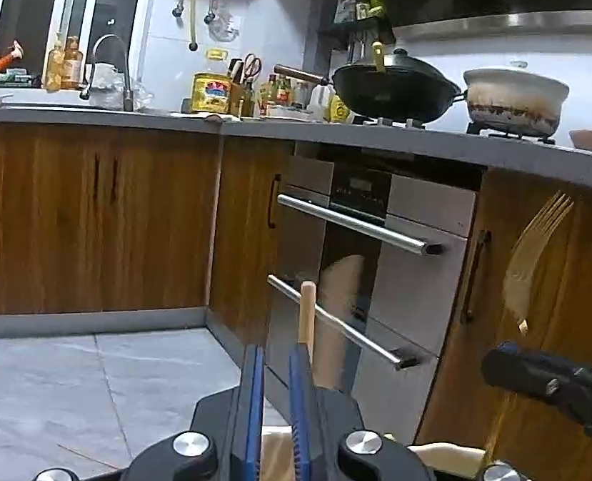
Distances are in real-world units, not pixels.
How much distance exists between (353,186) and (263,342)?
0.581 meters

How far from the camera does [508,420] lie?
0.575m

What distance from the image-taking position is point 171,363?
54.16 inches

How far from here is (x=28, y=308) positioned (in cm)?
129.2

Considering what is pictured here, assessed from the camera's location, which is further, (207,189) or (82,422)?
(207,189)

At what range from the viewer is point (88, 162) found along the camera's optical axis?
4.270ft

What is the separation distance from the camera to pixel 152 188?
143.6cm

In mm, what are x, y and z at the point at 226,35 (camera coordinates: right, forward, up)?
(-325, 1936, 987)

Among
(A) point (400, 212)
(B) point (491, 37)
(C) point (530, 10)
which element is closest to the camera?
(A) point (400, 212)

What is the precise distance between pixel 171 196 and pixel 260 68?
76.7 centimetres

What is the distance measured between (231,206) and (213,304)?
1.287 ft

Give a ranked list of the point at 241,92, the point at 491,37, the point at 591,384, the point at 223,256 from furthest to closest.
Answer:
the point at 241,92 > the point at 223,256 > the point at 491,37 > the point at 591,384

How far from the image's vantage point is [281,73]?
131.5 cm

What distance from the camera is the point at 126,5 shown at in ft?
5.903

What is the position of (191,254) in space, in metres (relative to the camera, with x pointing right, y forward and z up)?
(-0.378, 1.571, -0.048)

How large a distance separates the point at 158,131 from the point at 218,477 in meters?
1.456

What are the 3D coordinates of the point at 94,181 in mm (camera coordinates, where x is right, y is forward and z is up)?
(-656, 1327, 196)

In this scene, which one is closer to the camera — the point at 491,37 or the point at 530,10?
the point at 530,10

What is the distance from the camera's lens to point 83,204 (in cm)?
132.4

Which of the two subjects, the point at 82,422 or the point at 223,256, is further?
the point at 223,256

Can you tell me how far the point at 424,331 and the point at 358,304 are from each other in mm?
191

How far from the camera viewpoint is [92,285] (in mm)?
1401

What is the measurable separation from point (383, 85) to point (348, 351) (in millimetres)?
671
